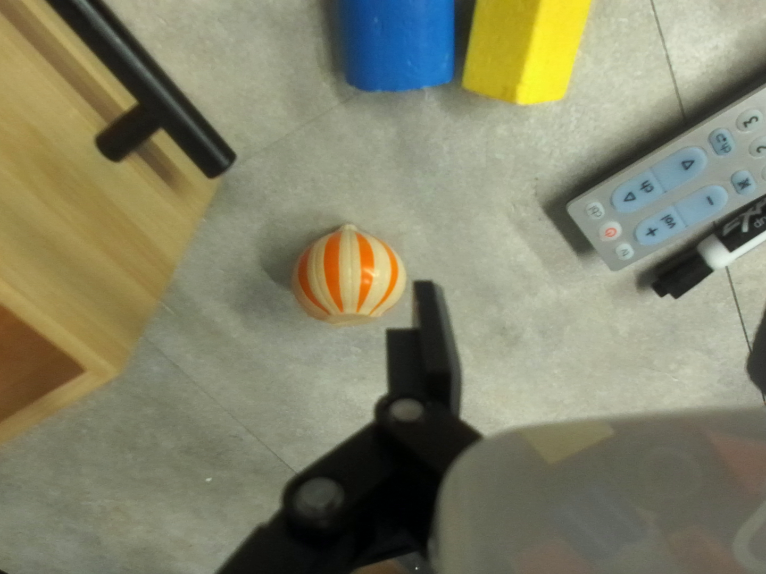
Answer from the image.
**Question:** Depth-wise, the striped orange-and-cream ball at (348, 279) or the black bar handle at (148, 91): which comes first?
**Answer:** the black bar handle

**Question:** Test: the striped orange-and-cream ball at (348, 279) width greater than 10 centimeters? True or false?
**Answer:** false

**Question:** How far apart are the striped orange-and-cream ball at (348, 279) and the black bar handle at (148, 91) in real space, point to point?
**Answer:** roughly 114 millimeters

